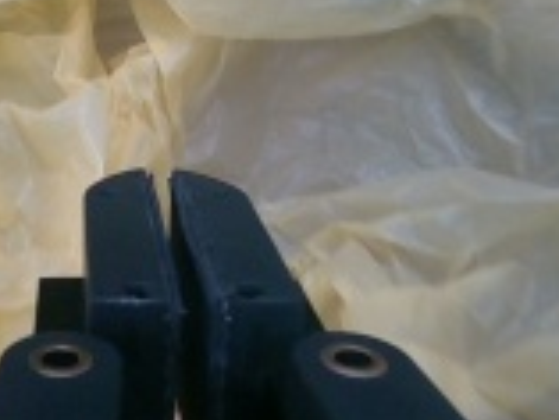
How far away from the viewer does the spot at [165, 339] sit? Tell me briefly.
Maybe 81 mm.
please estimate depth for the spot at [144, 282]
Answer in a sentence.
It's roughly 83 mm from the lens.
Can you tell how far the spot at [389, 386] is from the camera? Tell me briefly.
Roughly 74 mm from the viewpoint.
